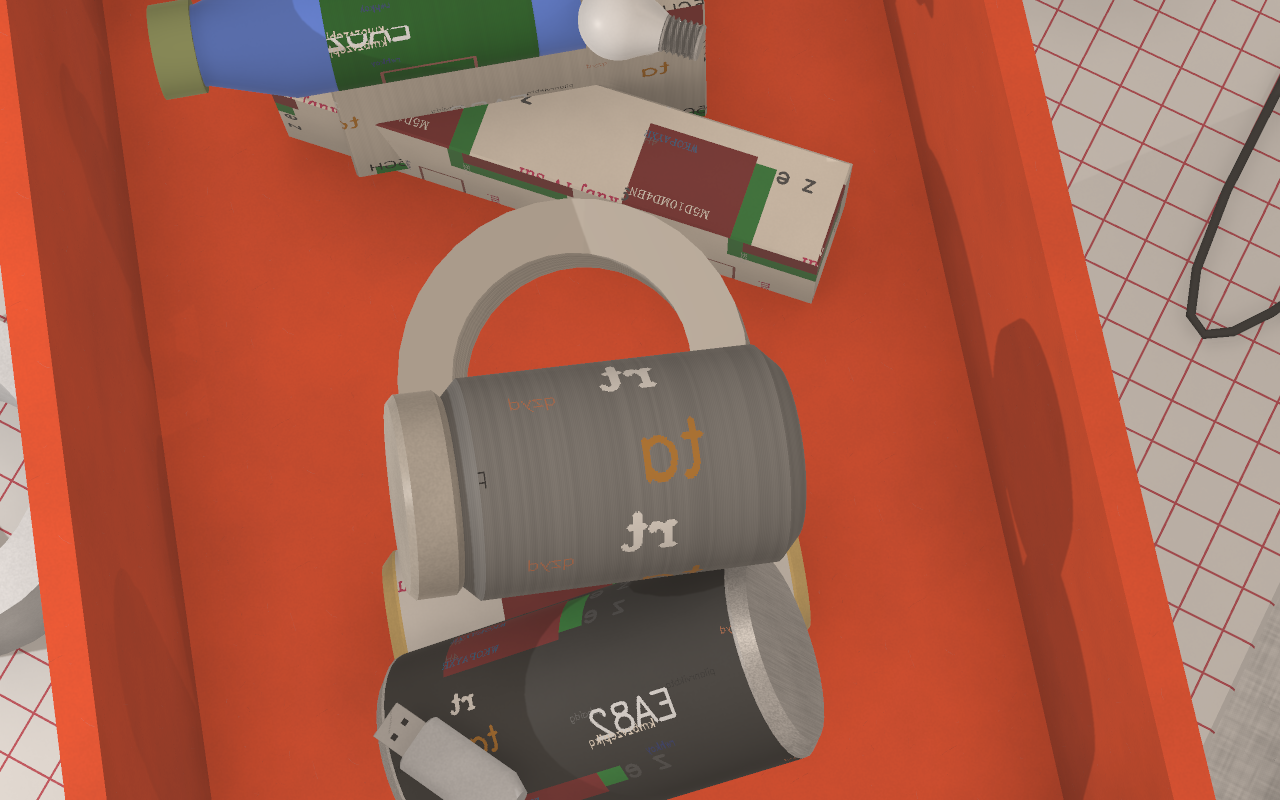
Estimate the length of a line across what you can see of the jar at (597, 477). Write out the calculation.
True size ≈ 6.2 cm
Edge pixels: (583, 363), (610, 583)
Size in pixels = sqrt((610 - 583)^2 + (583 - 363)^2) = 222 px
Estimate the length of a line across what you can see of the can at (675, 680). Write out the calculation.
True size ≈ 10.7 cm
Edge pixels: (473, 742), (810, 640)
Size in pixels = sqrt((810 - 473)^2 + (742 - 640)^2) = 352 px
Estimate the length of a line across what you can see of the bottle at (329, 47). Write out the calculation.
True size ≈ 13.4 cm
Edge pixels: (151, 50), (584, 43)
Size in pixels = sqrt((584 - 151)^2 + (50 - 43)^2) = 433 px
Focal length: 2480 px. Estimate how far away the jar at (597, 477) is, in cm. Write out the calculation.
Distance = focal length * true size / size in pixels = 2480 * 6.2 / 222 = 69.3 cm
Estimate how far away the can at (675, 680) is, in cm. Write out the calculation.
Distance = focal length * true size / size in pixels = 2480 * 10.7 / 352 = 75.4 cm
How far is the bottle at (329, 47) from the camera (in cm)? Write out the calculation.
Distance = focal length * true size / size in pixels = 2480 * 13.4 / 433 = 76.7 cm
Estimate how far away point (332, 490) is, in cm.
85.1
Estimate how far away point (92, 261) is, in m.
0.783
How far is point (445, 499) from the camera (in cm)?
66.6
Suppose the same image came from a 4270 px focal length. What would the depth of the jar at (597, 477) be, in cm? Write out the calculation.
Distance = focal length * true size / size in pixels = 4270 * 6.2 / 222 = 119.3 cm
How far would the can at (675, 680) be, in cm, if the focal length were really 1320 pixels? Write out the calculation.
Distance = focal length * true size / size in pixels = 1320 * 10.7 / 352 = 40.1 cm
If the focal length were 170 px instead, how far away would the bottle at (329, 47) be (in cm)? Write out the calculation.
Distance = focal length * true size / size in pixels = 170 * 13.4 / 433 = 5.3 cm
